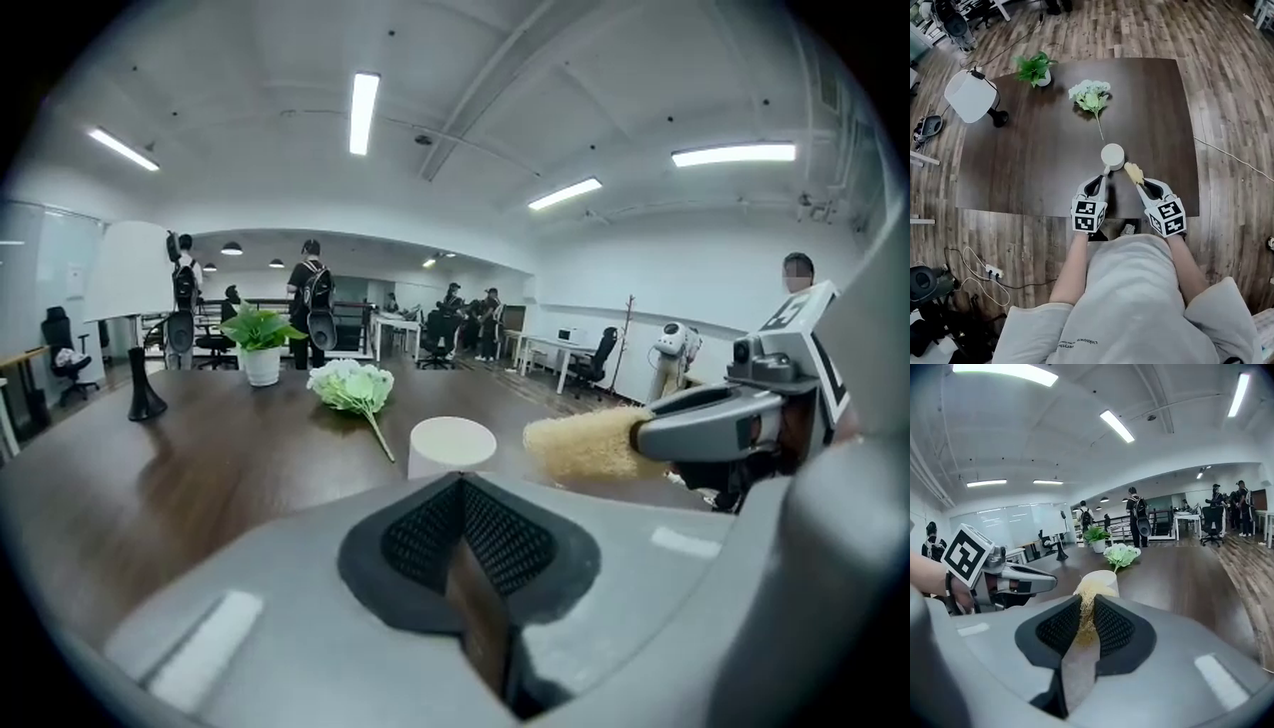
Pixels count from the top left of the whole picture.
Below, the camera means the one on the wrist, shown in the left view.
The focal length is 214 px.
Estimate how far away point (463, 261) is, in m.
4.940
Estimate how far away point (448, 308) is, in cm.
291.5
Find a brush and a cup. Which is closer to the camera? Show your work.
Brush: at (586, 444), depth ≈ 12.9 cm
Cup: at (452, 444), depth ≈ 19.1 cm
Comparison: 12.9 < 19.1
Closer to the camera: brush
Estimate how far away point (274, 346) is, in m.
0.446
